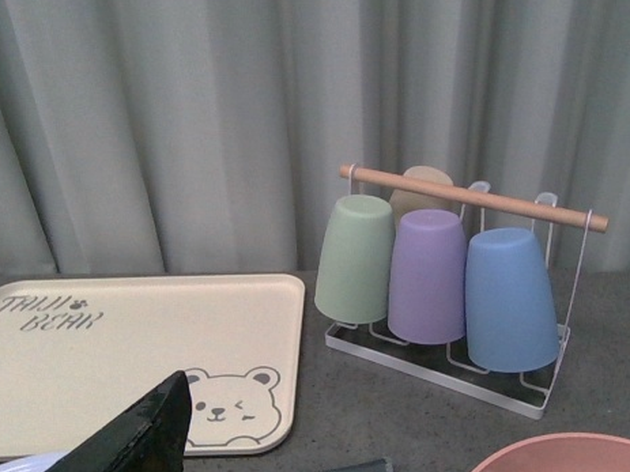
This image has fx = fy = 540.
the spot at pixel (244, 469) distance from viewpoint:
17 inches
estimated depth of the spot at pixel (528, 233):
17 inches
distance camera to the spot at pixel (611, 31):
23 inches
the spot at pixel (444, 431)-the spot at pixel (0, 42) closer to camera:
The spot at pixel (444, 431)
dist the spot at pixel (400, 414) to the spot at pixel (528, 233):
8 inches
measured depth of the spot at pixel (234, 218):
27 inches
